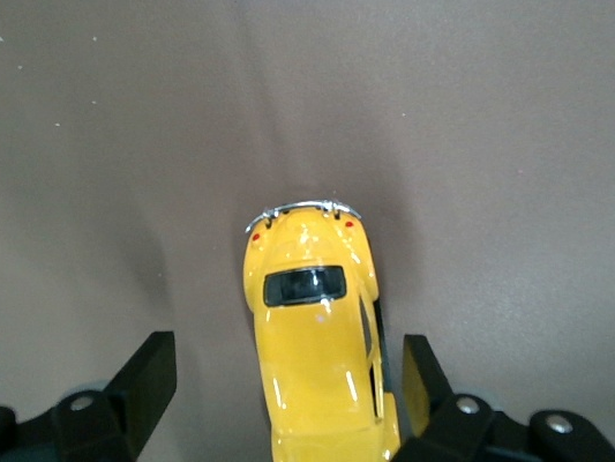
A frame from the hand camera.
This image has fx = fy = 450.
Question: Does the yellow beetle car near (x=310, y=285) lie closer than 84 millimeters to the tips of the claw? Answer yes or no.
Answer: Yes.

